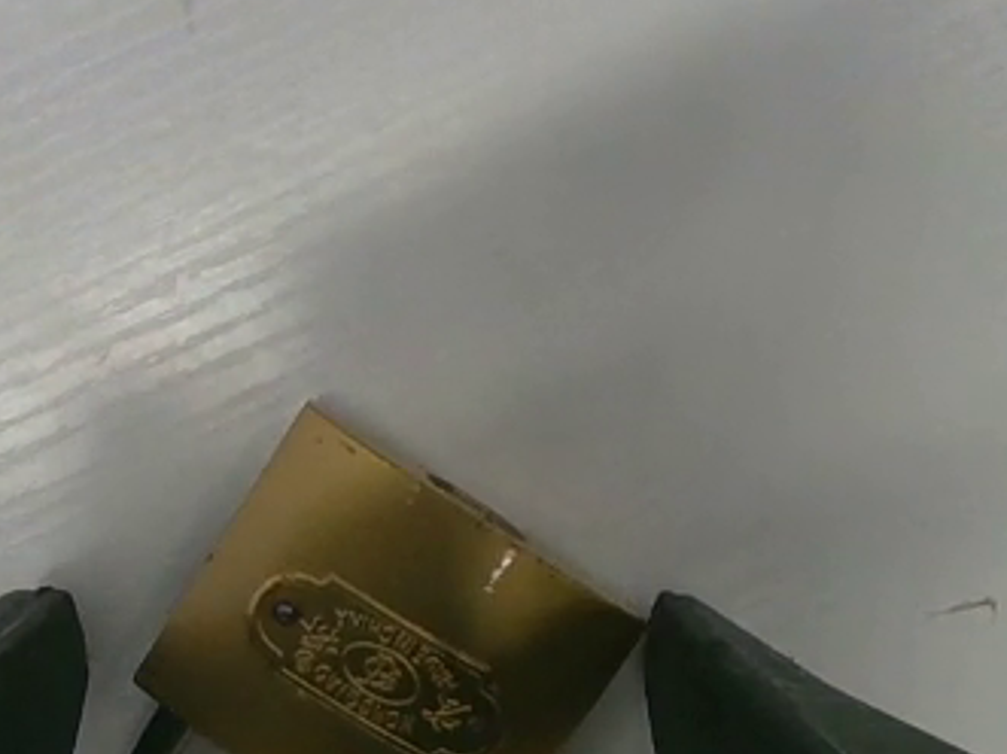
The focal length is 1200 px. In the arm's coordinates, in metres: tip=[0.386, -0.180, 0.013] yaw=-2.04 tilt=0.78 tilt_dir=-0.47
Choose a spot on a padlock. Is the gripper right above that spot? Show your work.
Padlock: pixel (372, 643)
Going straight down, the gripper lands at: (359, 609)
Offset right in the image ≈ 0.002 m
Offset up in the image ≈ -0.002 m
Image right, in the arm's axes = (cos(yaw), sin(yaw)) = (cos(-2.04), sin(-2.04)) = (-0.452, -0.892)
Image up, in the arm's axes = (-sin(yaw), cos(yaw)) = (0.892, -0.452)
Move = offset right × image right + offset up × image up = 0.002 × (-0.452, -0.892) + (-0.002) × (0.892, -0.452) = (-0.003, -0.001) m
New position = tip + move = (0.386, -0.180) + (-0.003, -0.001) = (0.383, -0.181) m
Length of the move = √((-0.003)² + (-0.001)²) = 0.003 m
Lined up (within 0.02 m)? 0.003 < 0.02, so yes
